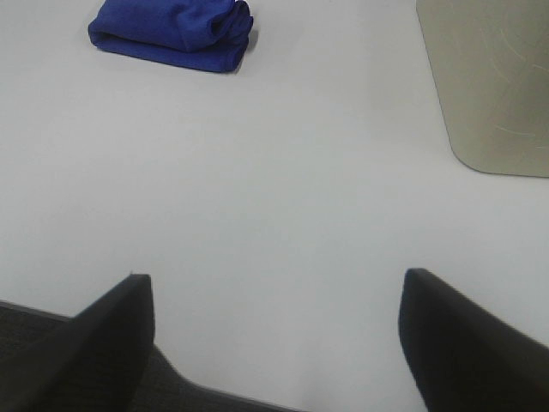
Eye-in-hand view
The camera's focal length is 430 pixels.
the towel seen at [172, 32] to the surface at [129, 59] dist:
7cm.
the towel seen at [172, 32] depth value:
48cm.
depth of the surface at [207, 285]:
36cm.
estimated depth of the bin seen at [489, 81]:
34cm.
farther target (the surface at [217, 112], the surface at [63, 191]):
The surface at [217, 112].
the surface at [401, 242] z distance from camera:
38cm.
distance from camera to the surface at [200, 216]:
40cm.
